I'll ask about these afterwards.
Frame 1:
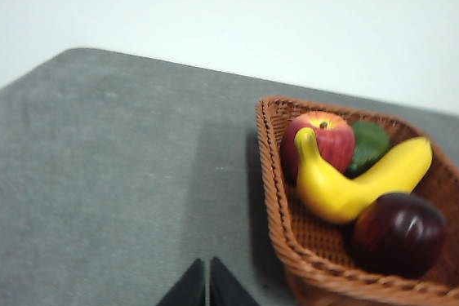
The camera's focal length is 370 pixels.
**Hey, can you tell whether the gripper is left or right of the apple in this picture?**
Left

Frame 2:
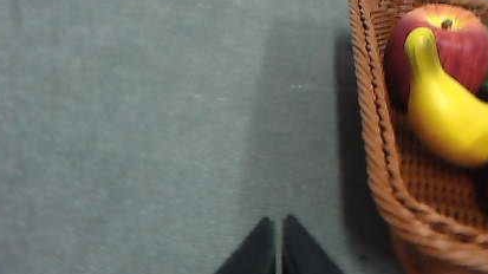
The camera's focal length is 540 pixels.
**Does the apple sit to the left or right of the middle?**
Right

